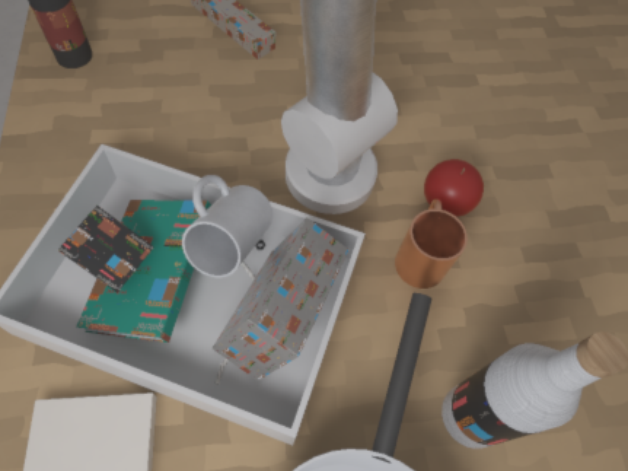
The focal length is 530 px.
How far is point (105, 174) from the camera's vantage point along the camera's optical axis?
0.74 metres

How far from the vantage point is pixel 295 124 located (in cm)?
66.3

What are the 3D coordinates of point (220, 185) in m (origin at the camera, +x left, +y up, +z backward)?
(0.118, 0.063, -0.659)

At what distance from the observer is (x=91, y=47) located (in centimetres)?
89.4

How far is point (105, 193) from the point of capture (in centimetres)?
75.9

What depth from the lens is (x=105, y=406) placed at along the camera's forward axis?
61.3 cm

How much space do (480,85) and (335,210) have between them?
0.38 meters

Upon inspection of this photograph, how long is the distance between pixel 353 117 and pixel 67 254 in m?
0.38

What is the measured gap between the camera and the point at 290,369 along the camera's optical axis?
66.8cm

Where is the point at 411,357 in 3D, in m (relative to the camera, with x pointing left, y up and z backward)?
(-0.101, -0.127, -0.554)

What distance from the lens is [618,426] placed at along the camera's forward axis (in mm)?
669

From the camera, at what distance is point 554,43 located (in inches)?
38.51

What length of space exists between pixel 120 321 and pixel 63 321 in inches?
3.72

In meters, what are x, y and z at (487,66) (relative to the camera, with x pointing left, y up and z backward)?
(-0.311, 0.304, -0.938)

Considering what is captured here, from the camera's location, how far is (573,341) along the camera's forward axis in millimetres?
715

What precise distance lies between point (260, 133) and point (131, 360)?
0.39m
